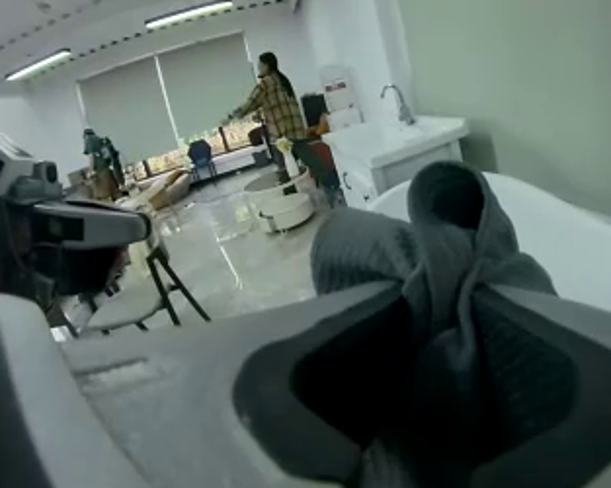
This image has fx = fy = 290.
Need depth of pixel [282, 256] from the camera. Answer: Pixel [282, 256] sits about 2.530 m away.
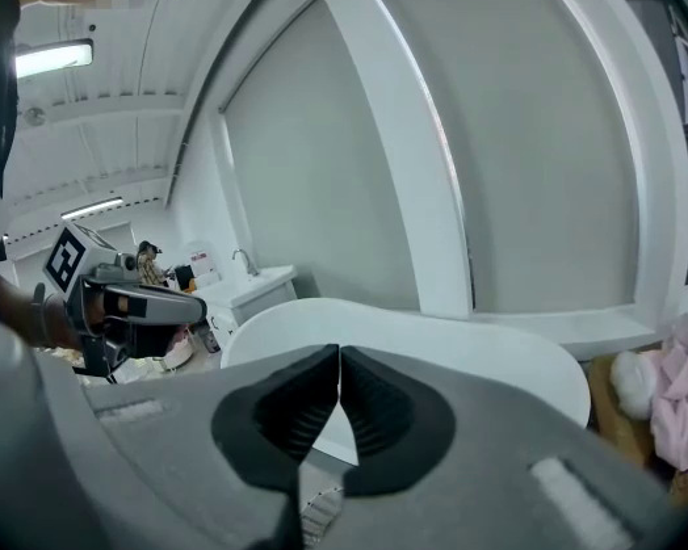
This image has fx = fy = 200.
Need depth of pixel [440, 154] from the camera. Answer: Pixel [440, 154] sits about 0.597 m away.
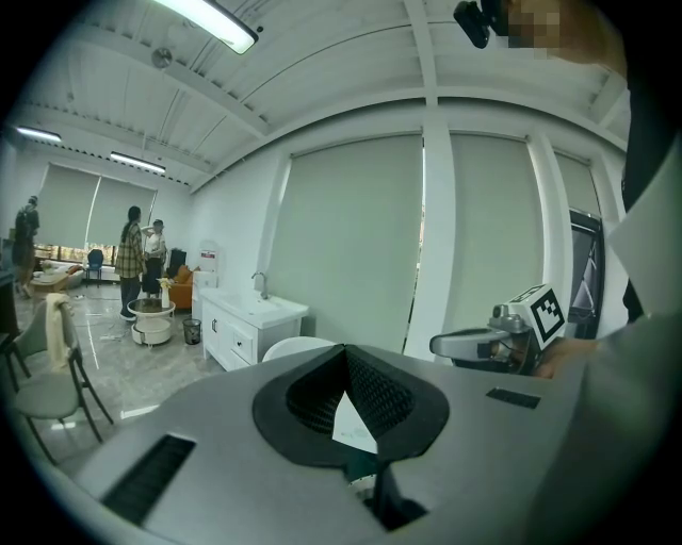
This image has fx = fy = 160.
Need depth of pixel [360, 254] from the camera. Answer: Pixel [360, 254] sits about 1.363 m away.
